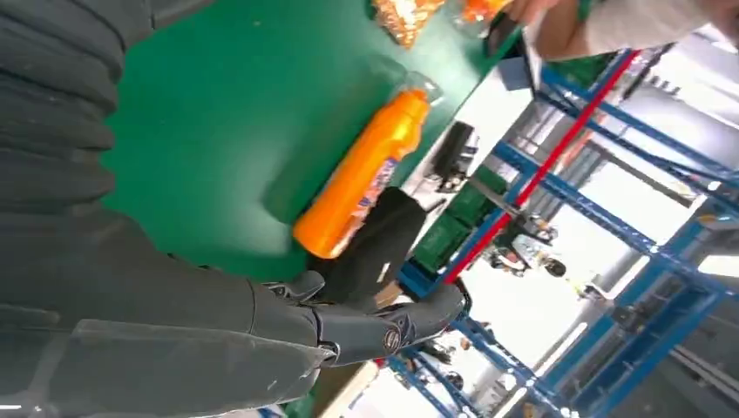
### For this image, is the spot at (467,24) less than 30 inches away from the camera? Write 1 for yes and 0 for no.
1

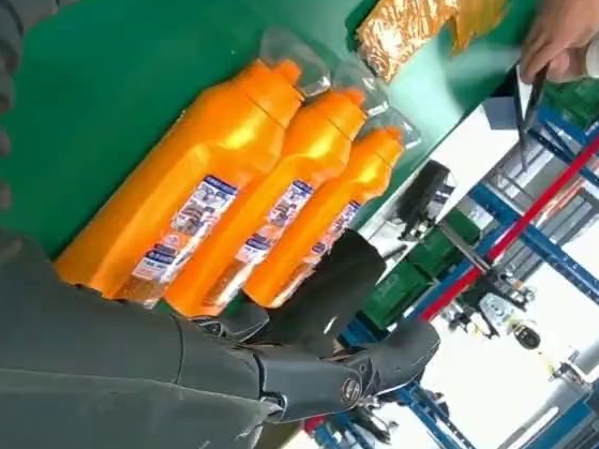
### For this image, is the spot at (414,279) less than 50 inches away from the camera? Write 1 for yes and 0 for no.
0

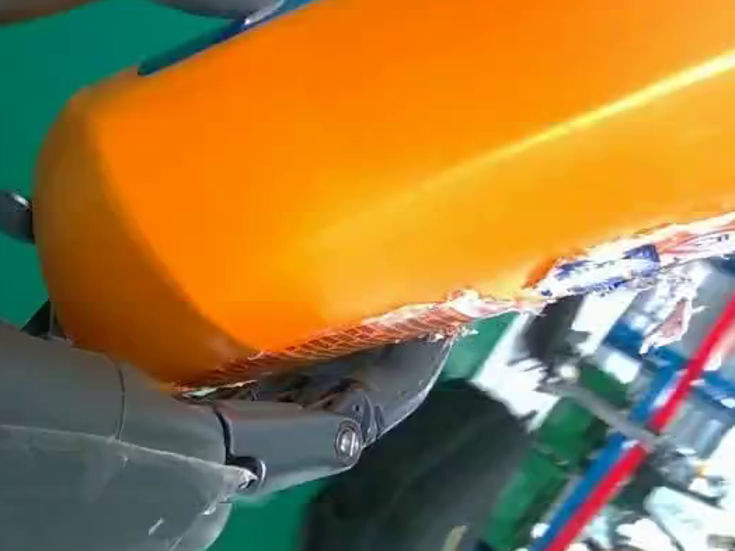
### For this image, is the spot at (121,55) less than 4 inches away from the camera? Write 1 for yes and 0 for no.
0

